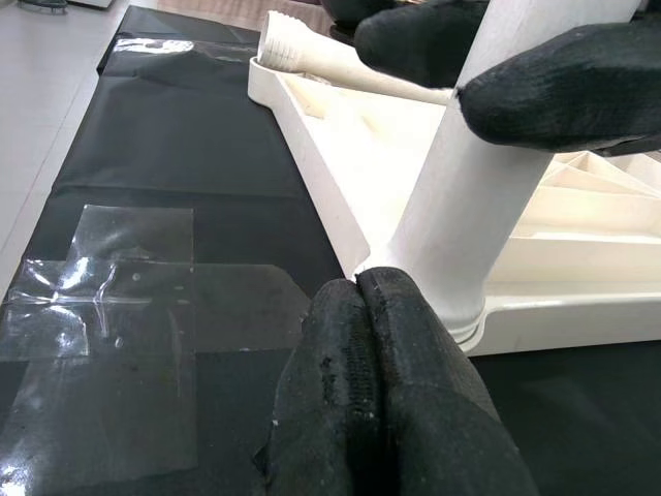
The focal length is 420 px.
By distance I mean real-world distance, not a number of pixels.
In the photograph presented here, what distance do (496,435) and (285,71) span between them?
1.236ft

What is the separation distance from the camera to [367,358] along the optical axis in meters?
0.06

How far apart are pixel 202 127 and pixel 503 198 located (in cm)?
29.0

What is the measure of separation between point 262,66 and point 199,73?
0.10 meters

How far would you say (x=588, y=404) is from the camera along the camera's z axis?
21.2cm

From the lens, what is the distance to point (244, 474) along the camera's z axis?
15.0 cm

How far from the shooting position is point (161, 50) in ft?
1.52

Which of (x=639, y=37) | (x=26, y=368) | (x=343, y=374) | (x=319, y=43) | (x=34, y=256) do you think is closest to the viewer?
(x=343, y=374)

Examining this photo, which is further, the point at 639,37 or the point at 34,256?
the point at 34,256

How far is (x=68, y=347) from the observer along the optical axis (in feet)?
0.56

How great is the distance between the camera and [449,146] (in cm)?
13.0

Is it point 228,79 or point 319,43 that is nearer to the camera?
point 319,43

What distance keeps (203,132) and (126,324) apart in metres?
0.21

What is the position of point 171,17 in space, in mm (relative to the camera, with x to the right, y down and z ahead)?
(-239, -335, 602)

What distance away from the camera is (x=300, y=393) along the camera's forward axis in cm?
6.3

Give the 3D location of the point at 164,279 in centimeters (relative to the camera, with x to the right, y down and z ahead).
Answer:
(-8.7, 1.6, 21.2)

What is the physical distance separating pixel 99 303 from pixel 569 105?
198mm

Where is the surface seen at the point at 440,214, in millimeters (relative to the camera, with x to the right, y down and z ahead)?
(35, -11, 140)

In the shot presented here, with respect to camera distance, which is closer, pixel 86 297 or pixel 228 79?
pixel 86 297

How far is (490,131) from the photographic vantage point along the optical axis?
86 mm

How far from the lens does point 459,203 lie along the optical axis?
0.444 ft

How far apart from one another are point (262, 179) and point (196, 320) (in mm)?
144

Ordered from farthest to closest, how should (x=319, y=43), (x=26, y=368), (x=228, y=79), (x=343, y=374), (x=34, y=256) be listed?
(x=228, y=79), (x=319, y=43), (x=34, y=256), (x=26, y=368), (x=343, y=374)
